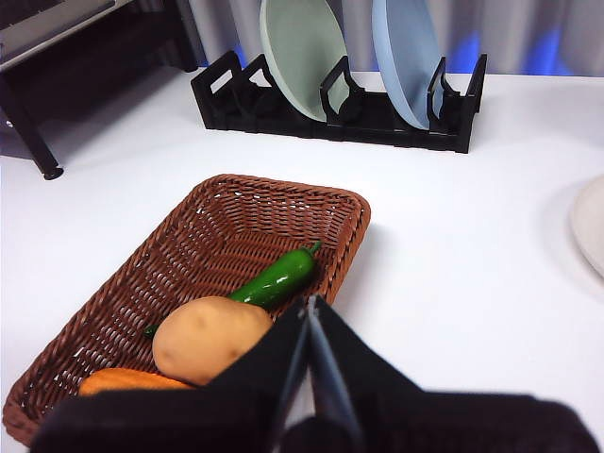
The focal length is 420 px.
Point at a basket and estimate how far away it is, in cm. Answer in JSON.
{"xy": [203, 223], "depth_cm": 45.3}
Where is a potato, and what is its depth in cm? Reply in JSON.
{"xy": [209, 338], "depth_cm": 30.1}
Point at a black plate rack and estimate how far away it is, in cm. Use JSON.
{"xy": [340, 104], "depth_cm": 65.0}
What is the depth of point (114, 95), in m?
0.862
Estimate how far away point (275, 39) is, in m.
0.557
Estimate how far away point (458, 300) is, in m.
0.386
